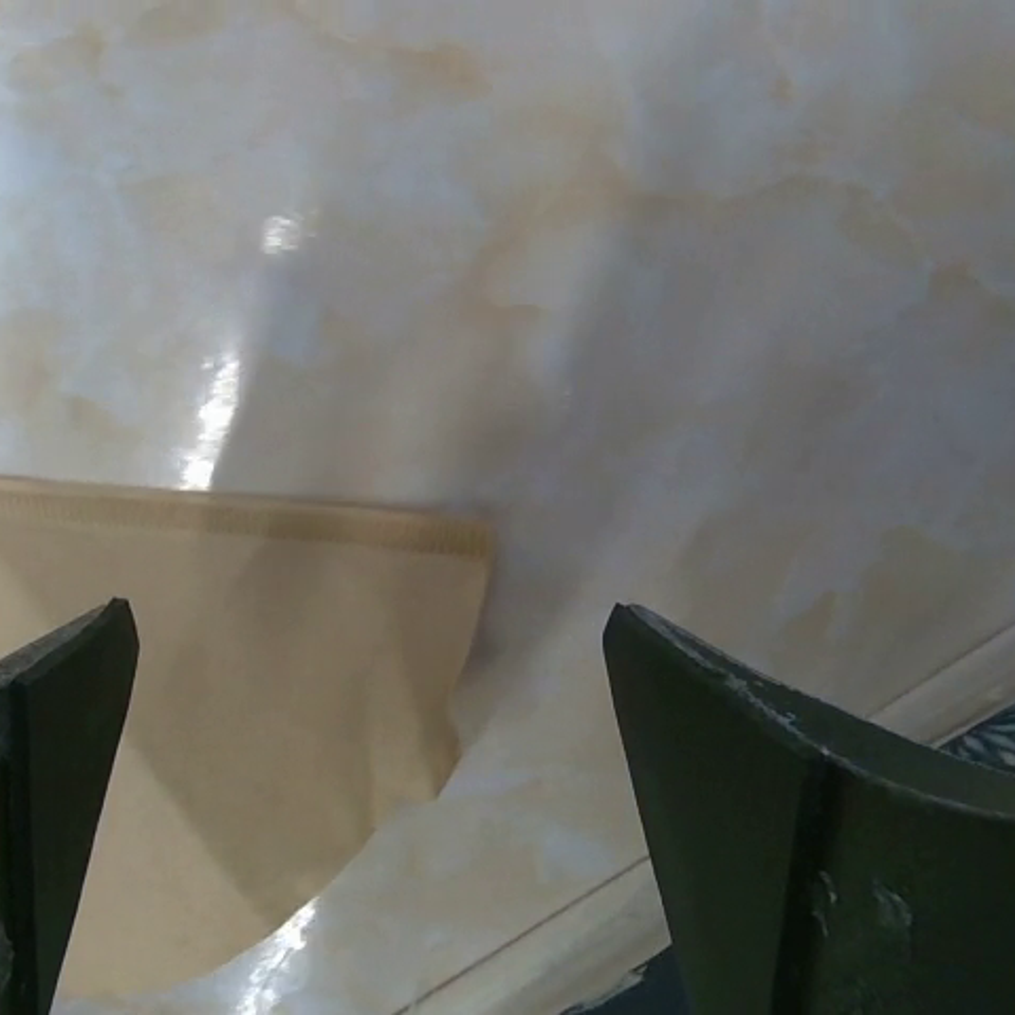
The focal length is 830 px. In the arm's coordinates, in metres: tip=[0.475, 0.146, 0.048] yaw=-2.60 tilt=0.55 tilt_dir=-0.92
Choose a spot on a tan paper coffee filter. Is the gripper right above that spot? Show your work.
Tan paper coffee filter: pixel (303, 629)
Where the gripper would land: (379, 573)
Error right in the picture ≈ -0.015 m
Error up in the picture ≈ -0.011 m
Picture right, in the arm's axes = (cos(yaw), sin(yaw)) = (cos(-2.60), sin(-2.60)) = (-0.857, -0.516)
Picture up, in the arm's axes = (-sin(yaw), cos(yaw)) = (0.516, -0.857)
Move = error right × picture right + error up × picture up = -0.015 × (-0.857, -0.516) + (-0.011) × (0.516, -0.857) = (0.007, 0.017) m
Goal = tip + move = (0.475, 0.146) + (0.007, 0.017) = (0.482, 0.163) m
Distance to move = √(0.007² + 0.017²) = 0.018 m
Lined up (within 0.02 m)? 0.018 < 0.02, so yes
